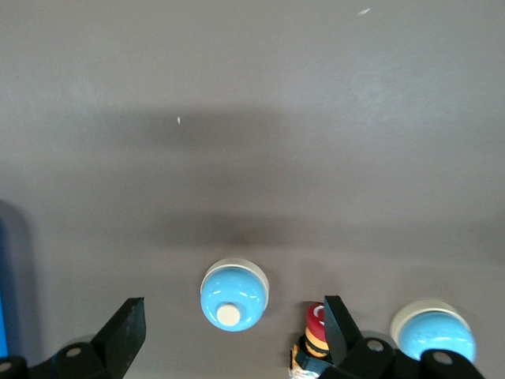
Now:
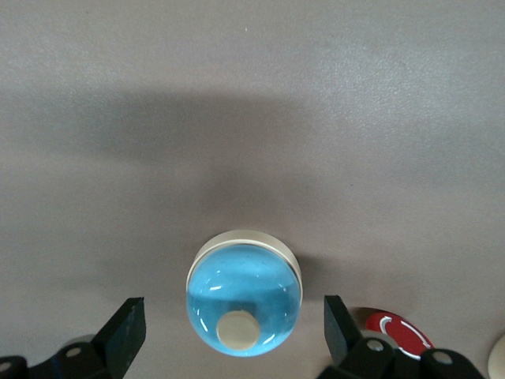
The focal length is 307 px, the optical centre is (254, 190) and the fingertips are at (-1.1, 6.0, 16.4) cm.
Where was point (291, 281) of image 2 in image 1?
[260, 289]
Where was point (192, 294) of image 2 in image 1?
[204, 296]
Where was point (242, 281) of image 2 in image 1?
[231, 288]
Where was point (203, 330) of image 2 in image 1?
[208, 313]
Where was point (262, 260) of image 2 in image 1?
[243, 277]
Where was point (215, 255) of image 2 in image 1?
[216, 273]
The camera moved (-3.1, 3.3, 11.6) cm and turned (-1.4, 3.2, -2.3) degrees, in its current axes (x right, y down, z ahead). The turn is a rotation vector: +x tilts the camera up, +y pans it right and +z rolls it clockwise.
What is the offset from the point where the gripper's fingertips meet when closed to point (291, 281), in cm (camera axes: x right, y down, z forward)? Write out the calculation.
Match in image 1: (260, 289)
Lens distortion: small
With the camera's turn undone = (260, 289) rotated by (1.4, -3.2, 2.3) degrees = (239, 281)
Disparity in x = 239 - 291 = -52 px
Pixels from centre = 239 - 254 = -15 px
Depth = (focal length × move right - pixels from centre × move ahead) / disparity = (307 × (-3.1) - (-15) × 11.6) / (-52) = (-951.7 - (-174)) / (-52) = -777.7 / (-52) = 15.0 cm
Right of the camera = (x - centre x) × depth / focal length = (291 - 254) × 15.0 / 307 = 1.8 cm
Down from the camera = (y - centre y) × depth / focal length = (281 - 190) × 15.0 / 307 = 4.4 cm
From the fingertips = (right, down, depth) - fingertips = (1.8, 4.4, 15.0) - (-1.1, 6.0, 16.4) = (2.9, -1.6, -1.4) cm
If I closed now, would that point be between the fingertips? maybe
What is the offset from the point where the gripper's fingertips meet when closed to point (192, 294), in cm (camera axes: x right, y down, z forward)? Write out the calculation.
Match in image 1: (204, 296)
Lens distortion: small
With the camera's turn undone = (204, 296) rotated by (1.4, -3.2, 2.3) degrees = (183, 286)
Disparity in x = 183 - 192 = -9 px, too small to triangulate
Estimated depth ≈ 14.7 cm
Right of the camera = (x - centre x) × depth / focal length = (192 - 254) × 14.7 / 307 = -3.0 cm
Down from the camera = (y - centre y) × depth / focal length = (294 - 190) × 14.7 / 307 = 5.0 cm
From the fingertips = (right, down, depth) - fingertips = (-3.0, 5.0, 14.7) - (-1.1, 6.0, 16.4) = (-1.9, -1.0, -1.7) cm
If I closed now, would that point be between the fingertips? maybe
